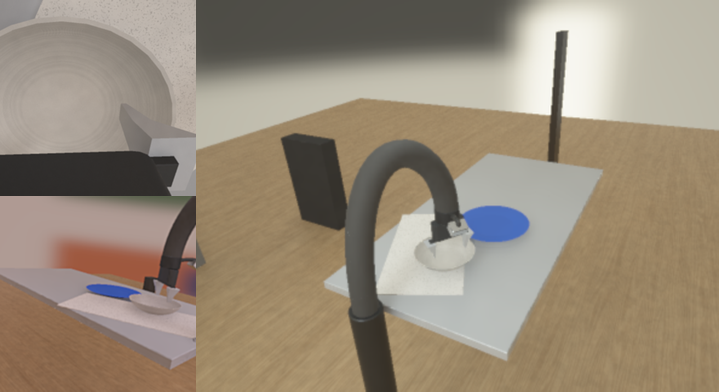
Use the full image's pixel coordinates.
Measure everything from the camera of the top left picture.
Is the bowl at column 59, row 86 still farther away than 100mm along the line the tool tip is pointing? No
